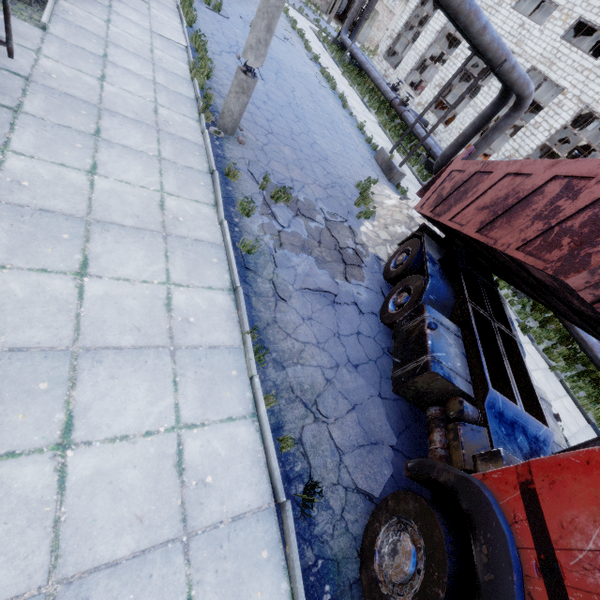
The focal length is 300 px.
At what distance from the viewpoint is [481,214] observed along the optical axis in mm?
5238

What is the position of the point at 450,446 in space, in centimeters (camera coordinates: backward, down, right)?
(-384, 188, 193)

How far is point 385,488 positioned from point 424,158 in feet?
62.5

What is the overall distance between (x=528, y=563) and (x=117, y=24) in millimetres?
12457

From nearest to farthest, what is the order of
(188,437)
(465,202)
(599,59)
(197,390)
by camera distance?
(188,437)
(197,390)
(465,202)
(599,59)

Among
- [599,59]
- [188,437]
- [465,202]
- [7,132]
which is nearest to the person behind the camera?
[188,437]

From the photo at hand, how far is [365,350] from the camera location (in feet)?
19.3

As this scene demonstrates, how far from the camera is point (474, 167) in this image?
647cm

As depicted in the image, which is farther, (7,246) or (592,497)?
(7,246)

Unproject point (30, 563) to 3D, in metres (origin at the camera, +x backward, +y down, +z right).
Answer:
(-2.31, 2.03, -2.08)

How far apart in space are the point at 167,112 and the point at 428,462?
8274 mm

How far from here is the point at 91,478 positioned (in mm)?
2756

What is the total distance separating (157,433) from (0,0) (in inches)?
346

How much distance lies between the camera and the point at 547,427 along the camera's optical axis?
4.52 m

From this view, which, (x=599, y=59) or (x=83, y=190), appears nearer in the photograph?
(x=83, y=190)

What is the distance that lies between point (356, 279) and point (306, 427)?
390cm

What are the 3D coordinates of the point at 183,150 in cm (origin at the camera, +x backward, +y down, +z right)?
(-630, -314, -245)

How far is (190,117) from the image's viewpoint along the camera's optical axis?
719 cm

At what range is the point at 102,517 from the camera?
8.71ft

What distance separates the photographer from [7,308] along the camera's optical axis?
10.3 ft

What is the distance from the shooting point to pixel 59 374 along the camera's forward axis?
10.1 ft

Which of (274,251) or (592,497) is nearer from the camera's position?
(592,497)

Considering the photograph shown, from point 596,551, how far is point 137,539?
3.53 m
